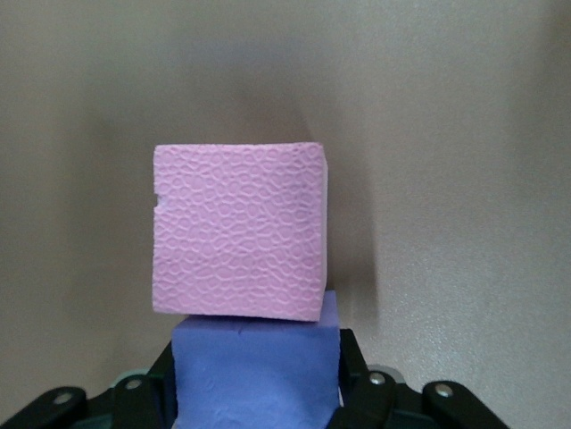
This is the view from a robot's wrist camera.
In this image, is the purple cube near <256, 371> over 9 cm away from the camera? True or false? true
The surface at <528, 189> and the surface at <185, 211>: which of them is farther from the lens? the surface at <528, 189>
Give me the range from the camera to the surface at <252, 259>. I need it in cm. approx. 11.9 cm
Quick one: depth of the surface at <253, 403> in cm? approx. 12.0 cm
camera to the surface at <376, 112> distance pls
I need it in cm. approx. 17.4 cm
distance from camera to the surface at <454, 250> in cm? approx. 16.9 cm
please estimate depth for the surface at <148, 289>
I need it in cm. approx. 19.1 cm
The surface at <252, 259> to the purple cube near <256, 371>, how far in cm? approx. 3.9 cm
